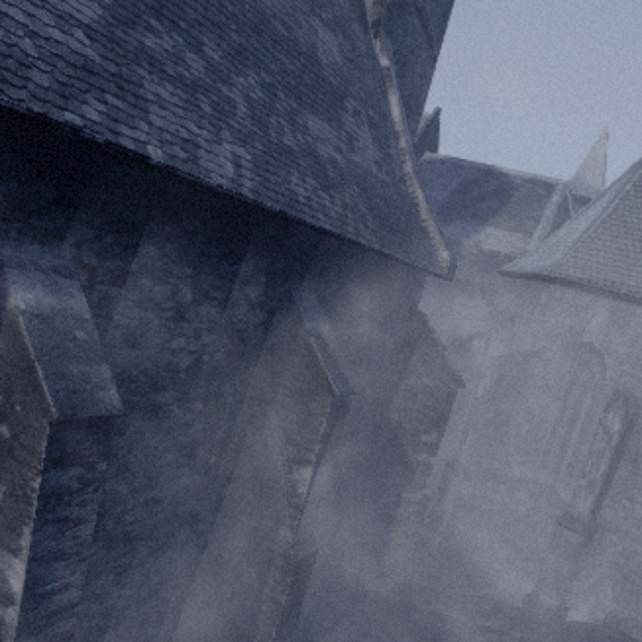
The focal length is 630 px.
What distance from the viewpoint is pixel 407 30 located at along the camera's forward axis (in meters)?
14.7

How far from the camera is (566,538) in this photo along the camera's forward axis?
43.4ft

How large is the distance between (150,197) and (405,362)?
7481mm

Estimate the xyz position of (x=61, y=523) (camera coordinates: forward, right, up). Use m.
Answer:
(5.39, -2.14, -1.71)

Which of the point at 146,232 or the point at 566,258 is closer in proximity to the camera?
the point at 146,232

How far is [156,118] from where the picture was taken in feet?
20.7

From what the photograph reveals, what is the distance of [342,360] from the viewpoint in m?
9.35

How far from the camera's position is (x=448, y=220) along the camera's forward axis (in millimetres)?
23467

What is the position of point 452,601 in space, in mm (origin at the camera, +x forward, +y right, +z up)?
(13272, 2965, -6346)

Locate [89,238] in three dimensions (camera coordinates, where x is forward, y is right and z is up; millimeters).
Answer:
(6207, -2072, 707)

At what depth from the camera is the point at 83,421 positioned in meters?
5.38

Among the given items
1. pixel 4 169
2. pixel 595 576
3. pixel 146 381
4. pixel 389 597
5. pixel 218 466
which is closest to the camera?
pixel 4 169

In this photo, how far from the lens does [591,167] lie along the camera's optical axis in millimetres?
42161

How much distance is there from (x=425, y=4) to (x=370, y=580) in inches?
513

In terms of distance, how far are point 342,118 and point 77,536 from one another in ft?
26.3

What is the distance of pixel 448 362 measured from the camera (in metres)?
13.0

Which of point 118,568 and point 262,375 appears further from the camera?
point 262,375

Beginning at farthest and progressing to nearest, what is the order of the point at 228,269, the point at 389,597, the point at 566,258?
1. the point at 566,258
2. the point at 389,597
3. the point at 228,269

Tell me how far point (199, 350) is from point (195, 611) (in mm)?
4275

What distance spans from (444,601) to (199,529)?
23.2ft

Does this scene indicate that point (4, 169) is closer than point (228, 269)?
Yes

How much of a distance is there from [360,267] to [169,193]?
448 cm

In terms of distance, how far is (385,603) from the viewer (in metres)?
12.6
